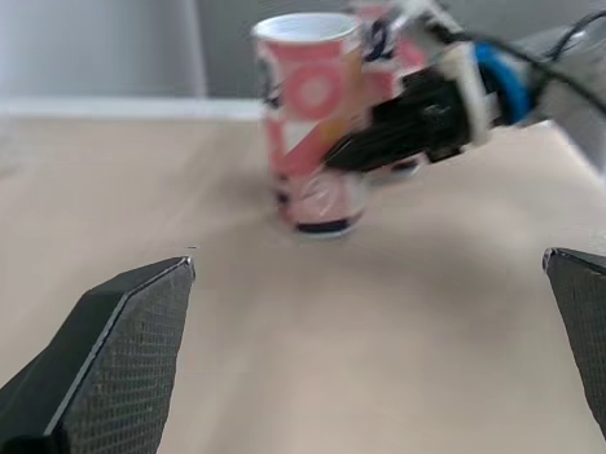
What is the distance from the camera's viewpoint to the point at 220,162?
1.621 feet

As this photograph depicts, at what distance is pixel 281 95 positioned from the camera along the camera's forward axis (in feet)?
1.083

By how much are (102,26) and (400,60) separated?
66.1 cm

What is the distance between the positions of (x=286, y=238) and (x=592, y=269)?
0.298 metres

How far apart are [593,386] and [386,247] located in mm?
278

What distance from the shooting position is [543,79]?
327 mm

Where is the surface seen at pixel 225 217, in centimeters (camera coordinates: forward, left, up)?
(40.2, 5.9, 0.7)

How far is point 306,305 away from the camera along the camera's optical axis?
30.7cm

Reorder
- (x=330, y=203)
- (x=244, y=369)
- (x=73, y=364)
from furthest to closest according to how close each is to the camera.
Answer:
(x=330, y=203)
(x=244, y=369)
(x=73, y=364)

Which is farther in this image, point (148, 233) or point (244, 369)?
point (148, 233)

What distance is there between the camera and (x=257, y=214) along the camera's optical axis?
406 mm

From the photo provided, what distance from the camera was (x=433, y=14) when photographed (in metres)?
0.344

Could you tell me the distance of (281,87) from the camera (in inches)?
12.89

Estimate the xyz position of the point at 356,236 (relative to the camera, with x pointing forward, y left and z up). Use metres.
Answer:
(0.375, -0.040, -0.007)

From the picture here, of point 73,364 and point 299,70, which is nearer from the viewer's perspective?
point 73,364

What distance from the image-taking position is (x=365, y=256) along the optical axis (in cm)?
35.1

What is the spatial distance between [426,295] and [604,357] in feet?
0.777

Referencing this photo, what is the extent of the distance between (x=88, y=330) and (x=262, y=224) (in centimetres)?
32.1

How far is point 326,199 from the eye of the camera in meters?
0.361

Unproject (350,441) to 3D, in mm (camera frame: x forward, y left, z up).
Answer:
(223, -21, -95)

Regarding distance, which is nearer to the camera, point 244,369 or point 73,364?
point 73,364

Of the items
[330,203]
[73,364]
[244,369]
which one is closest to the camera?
[73,364]
